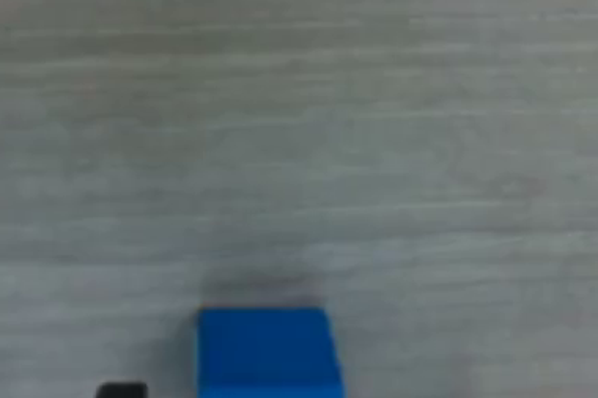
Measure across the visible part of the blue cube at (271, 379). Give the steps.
True size: about 2.5 cm
Endpoints: (199, 379), (340, 379)
Size in pixels = 340 - 199 = 141 px
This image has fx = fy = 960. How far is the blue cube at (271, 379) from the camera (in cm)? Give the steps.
Distance from the camera = focal length * true size / size in pixels = 960 * 2.5 / 141 = 17.0 cm
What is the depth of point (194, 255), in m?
0.187
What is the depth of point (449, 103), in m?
0.179
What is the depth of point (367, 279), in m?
0.189
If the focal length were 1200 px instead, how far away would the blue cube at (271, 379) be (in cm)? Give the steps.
Distance from the camera = focal length * true size / size in pixels = 1200 * 2.5 / 141 = 21.3 cm
